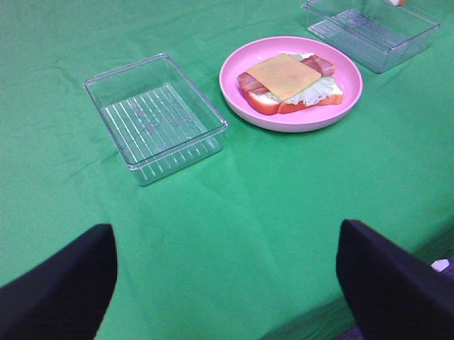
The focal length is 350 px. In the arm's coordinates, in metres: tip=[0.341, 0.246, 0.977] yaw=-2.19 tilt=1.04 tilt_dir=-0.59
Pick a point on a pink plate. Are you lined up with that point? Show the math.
Pink plate: at (316, 117)
Where the gripper would land, going straight down: below the picture
Gap right in the picture ≈ 0.124 m
Gap up in the picture ≈ 0.305 m
Picture right, in the arm's axes = (cos(yaw), sin(yaw)) = (cos(-2.19), sin(-2.19)) = (-0.580, -0.814)
Picture up, in the arm's axes = (-sin(yaw), cos(yaw)) = (0.814, -0.580)
Move = gap right × picture right + gap up × picture up = 0.124 × (-0.580, -0.814) + 0.305 × (0.814, -0.580) = (0.176, -0.278) m
Goal = tip + move = (0.341, 0.246) + (0.176, -0.278) = (0.517, -0.032) m
Distance to move = √(0.176² + (-0.278)²) = 0.329 m
Lined up (within 0.02 m)? 0.329 ≥ 0.02, so no
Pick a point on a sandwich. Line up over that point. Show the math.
Sandwich: at (286, 83)
Where the gripper would land, going straight down: below the picture
Gap right in the picture ≈ 0.083 m
Gap up in the picture ≈ 0.350 m
Picture right, in the arm's axes = (cos(yaw), sin(yaw)) = (cos(-2.19), sin(-2.19)) = (-0.580, -0.814)
Picture up, in the arm's axes = (-sin(yaw), cos(yaw)) = (0.814, -0.580)
Move = gap right × picture right + gap up × picture up = 0.083 × (-0.580, -0.814) + 0.350 × (0.814, -0.580) = (0.237, -0.271) m
Goal = tip + move = (0.341, 0.246) + (0.237, -0.271) = (0.578, -0.025) m
Distance to move = √(0.237² + (-0.271)²) = 0.360 m
Lined up to begin with (within 0.02 m)? 0.360 ≥ 0.02, so no
